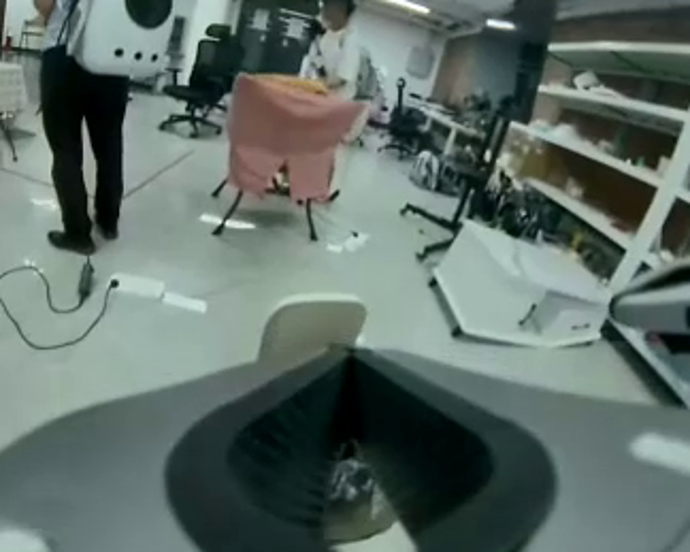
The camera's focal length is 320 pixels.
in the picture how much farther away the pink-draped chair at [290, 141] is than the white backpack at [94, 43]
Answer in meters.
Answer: Roughly 0.73 meters
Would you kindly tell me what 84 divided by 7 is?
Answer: 12
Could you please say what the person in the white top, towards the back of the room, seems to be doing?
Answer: They seem to be standing behind something draped in pink cloth.
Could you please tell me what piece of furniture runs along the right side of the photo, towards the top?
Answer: White shelves
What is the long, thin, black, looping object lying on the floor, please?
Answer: A power cable
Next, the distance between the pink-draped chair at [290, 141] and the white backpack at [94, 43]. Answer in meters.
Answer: Roughly 0.90 meters
